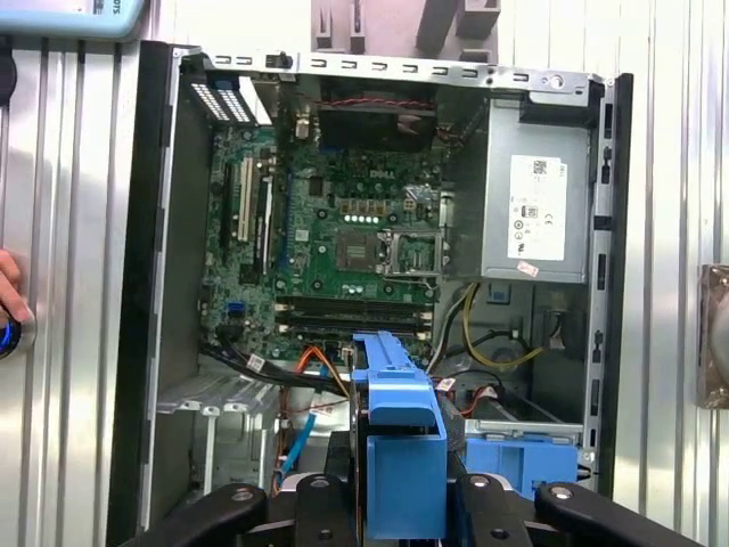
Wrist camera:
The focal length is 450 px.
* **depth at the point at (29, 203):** 19in
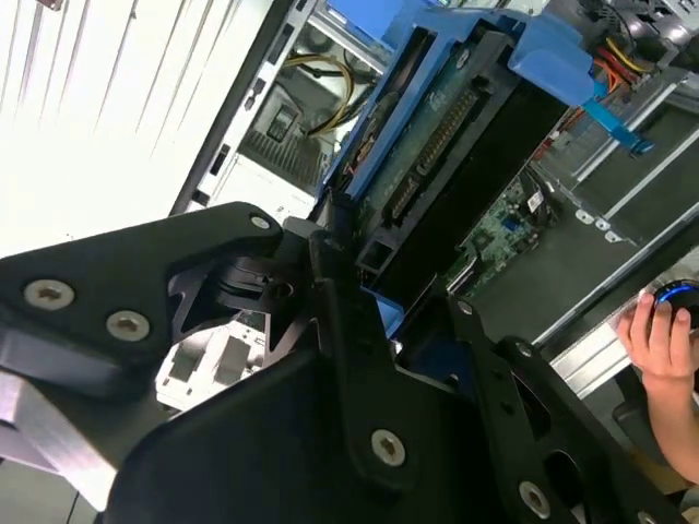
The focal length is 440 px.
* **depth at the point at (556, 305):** 16in
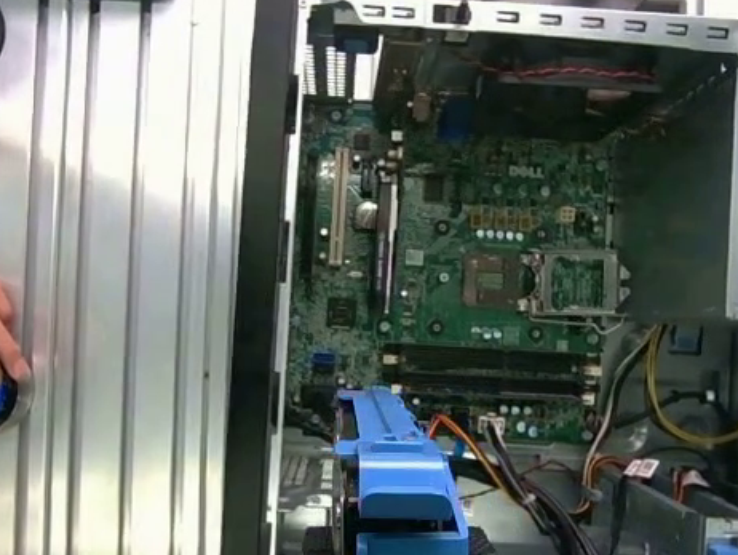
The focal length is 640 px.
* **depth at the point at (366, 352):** 18in
